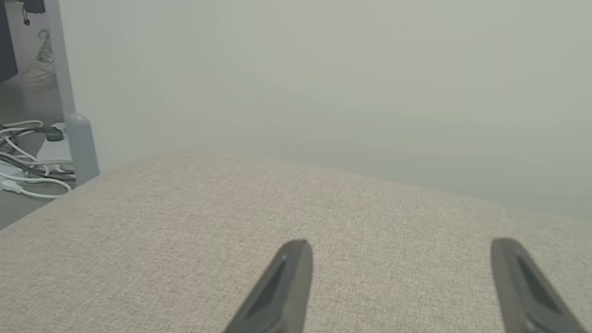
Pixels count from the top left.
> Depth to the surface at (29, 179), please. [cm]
135.3 centimetres.
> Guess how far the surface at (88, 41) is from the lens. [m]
0.815 metres.
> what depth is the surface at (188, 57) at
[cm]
77.4 centimetres.
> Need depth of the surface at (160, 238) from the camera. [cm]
36.1 centimetres.
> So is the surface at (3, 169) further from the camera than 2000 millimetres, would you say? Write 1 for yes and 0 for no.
0
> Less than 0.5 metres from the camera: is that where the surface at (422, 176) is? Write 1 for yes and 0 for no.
0
